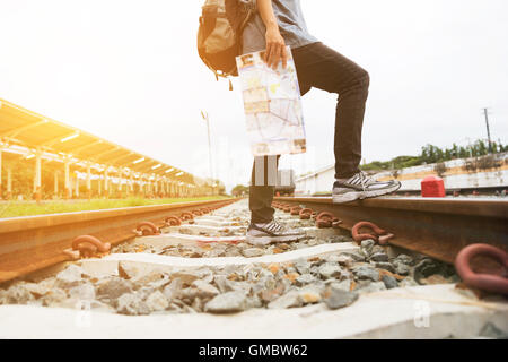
End to end, the white sneaker near (361,188) spans about 0.3 m.
Edge to edge, the white sneaker near (361,188) spans 0.1 m.
In the comparison between the white sneaker near (361,188) and the folded paper map near (271,105), the closer to the camera is the folded paper map.
The overall length of the sneaker sole near (362,195) works out to 0.3 m.
The longest side of the folded paper map near (271,105) is approximately 0.4 m.
